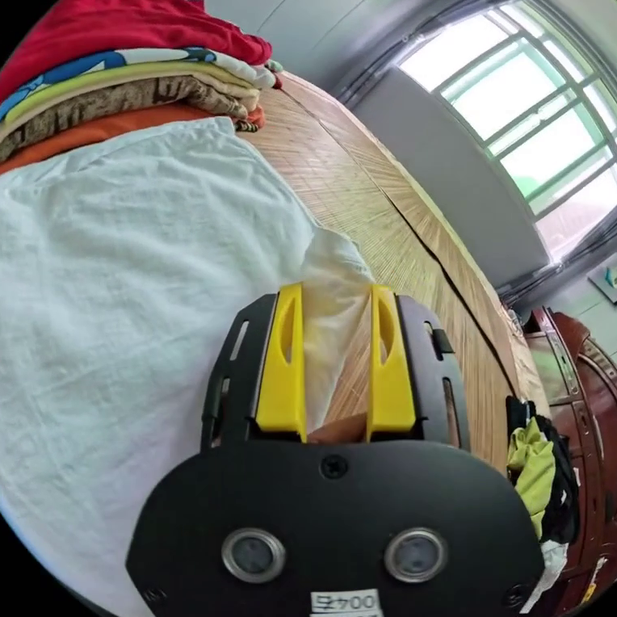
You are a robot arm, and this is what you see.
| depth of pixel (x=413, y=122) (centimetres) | 139 |
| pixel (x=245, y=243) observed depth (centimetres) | 17 |
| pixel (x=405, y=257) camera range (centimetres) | 41 |
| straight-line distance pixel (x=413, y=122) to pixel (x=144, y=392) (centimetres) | 229 |
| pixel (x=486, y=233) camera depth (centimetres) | 165 |
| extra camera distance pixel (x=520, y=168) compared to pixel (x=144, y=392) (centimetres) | 108 |
